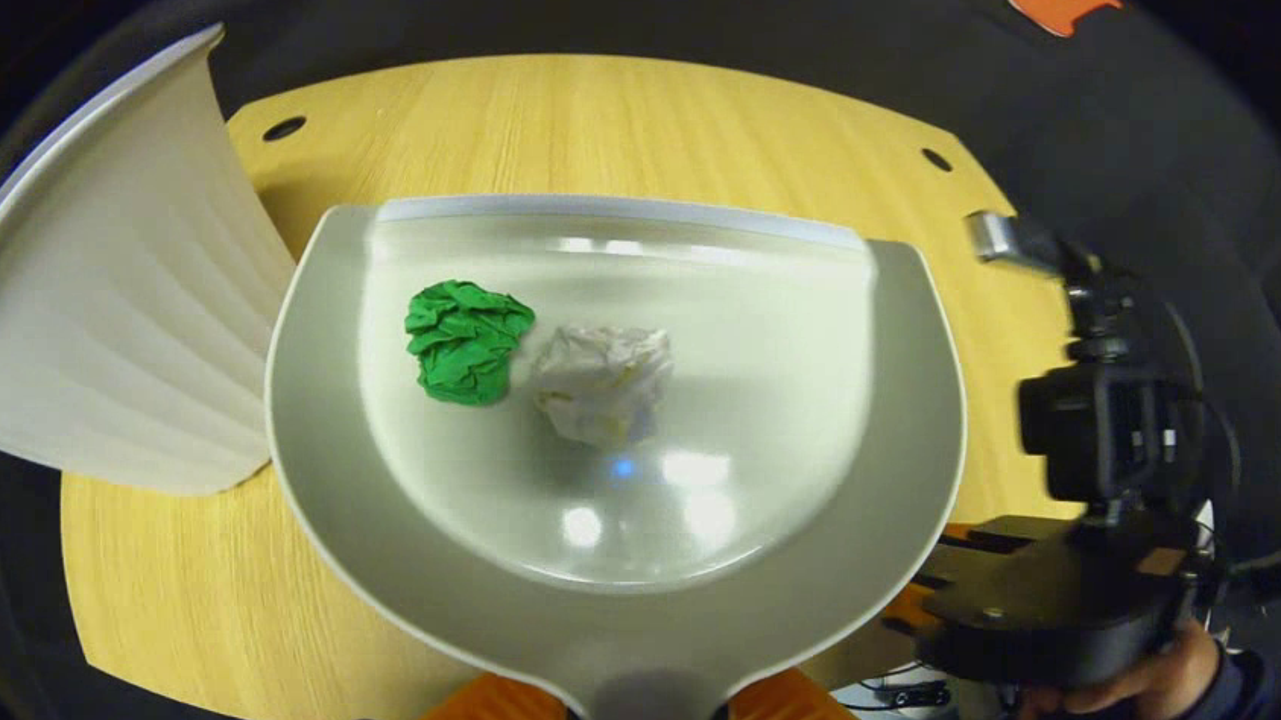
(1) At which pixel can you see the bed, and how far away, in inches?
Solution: Not in view
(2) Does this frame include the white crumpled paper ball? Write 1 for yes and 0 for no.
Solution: 1
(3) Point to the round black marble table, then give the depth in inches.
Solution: No round black marble table in view
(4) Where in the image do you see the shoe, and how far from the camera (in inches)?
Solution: Not visible
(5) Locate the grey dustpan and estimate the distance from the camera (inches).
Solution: (x=325, y=486), 4.3 inches
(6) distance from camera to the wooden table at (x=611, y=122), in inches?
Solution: 14.7 inches
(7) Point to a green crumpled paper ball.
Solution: (x=468, y=339)
